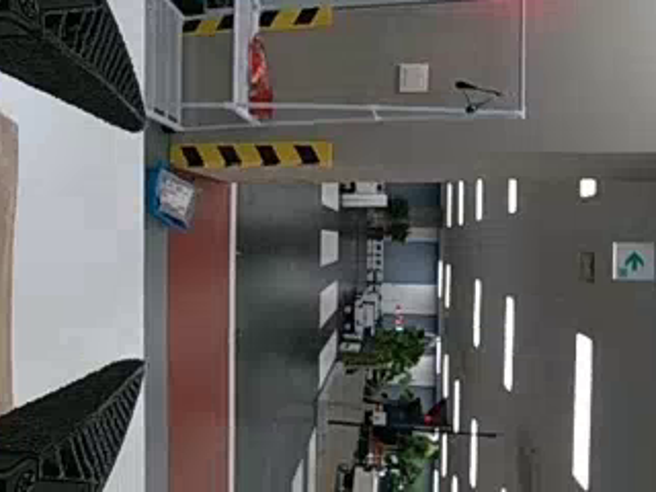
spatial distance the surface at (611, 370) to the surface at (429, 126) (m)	2.56
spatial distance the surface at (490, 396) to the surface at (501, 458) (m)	1.02
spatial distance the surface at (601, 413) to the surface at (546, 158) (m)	2.47
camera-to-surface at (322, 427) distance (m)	6.59
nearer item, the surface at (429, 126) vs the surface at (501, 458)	surface at (429, 126)
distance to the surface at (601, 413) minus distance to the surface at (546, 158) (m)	1.41
